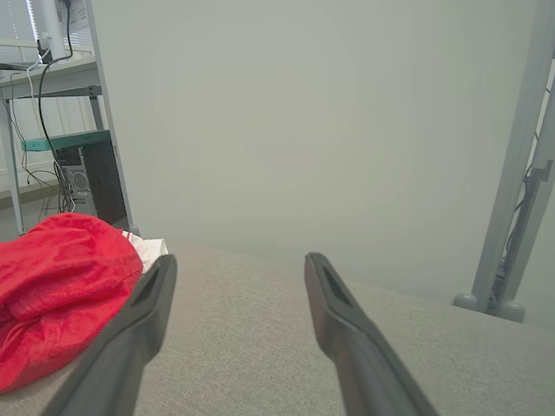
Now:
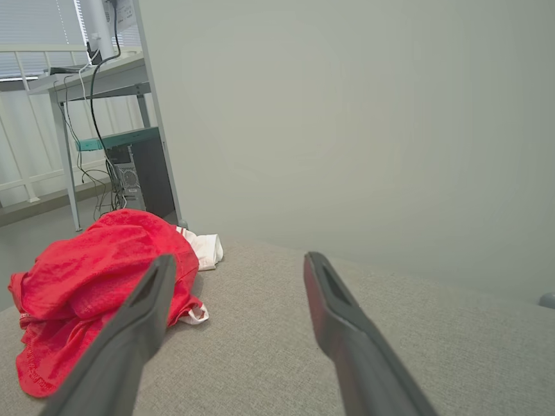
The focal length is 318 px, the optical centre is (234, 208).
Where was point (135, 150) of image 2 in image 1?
[85, 153]
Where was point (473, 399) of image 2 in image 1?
hidden
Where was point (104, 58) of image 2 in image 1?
[54, 58]
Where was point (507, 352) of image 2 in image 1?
[407, 340]
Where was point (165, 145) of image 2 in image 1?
[117, 150]
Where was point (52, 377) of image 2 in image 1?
out of view
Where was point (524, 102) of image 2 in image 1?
[437, 126]
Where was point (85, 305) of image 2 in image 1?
[24, 307]
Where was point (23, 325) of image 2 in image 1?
out of view
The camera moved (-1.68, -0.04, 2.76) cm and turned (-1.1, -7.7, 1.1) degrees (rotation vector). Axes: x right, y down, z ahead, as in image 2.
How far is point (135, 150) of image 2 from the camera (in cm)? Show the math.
In image 1: (85, 153)
Lens distortion: small
With the camera's turn undone = (85, 153) rotated by (1.1, 7.7, -1.1) degrees = (133, 152)
Shift in x = 133 - 135 = -2 px, too small to triangulate
Estimated depth ≈ 145.7 cm
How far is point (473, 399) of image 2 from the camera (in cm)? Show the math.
In image 1: hidden, so can't triangulate
Estimated depth ≈ 21.6 cm
